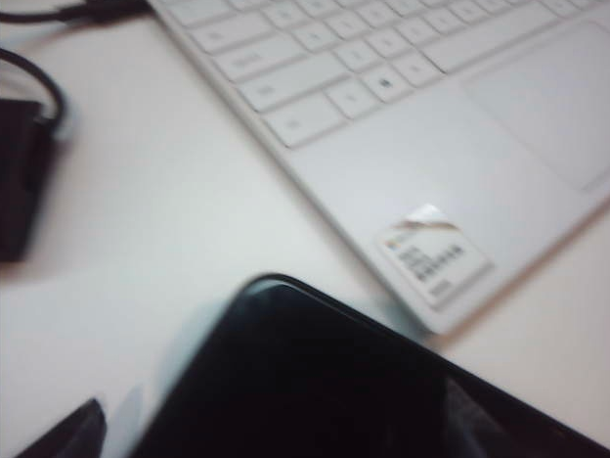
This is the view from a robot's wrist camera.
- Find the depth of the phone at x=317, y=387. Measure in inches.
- About 4.9 inches from the camera.
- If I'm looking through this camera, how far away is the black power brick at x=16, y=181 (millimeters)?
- I'd say 133 millimeters.
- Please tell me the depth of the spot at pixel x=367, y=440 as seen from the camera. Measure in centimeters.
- I'd say 11.9 centimeters.
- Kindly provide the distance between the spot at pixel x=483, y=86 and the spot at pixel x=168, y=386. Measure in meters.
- It comes to 0.178 meters.
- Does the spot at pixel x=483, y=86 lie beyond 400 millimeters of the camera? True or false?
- False.
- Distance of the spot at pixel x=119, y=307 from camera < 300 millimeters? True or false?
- True.
